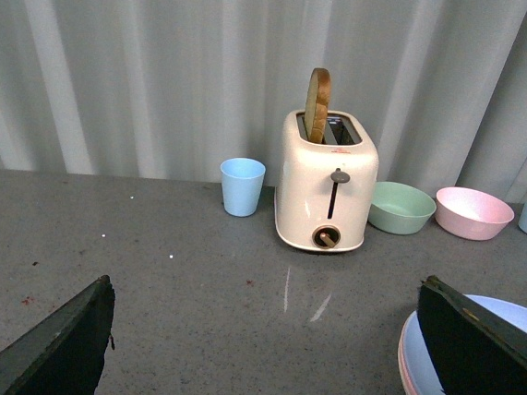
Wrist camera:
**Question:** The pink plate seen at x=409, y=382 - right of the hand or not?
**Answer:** Yes.

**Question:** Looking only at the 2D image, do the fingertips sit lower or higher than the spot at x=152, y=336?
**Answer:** Higher.

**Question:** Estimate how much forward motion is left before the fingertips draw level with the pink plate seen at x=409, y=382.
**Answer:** 14.1 cm.

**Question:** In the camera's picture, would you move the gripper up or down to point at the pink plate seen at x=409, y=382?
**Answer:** Down.

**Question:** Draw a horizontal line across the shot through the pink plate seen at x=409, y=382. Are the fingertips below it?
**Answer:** No.

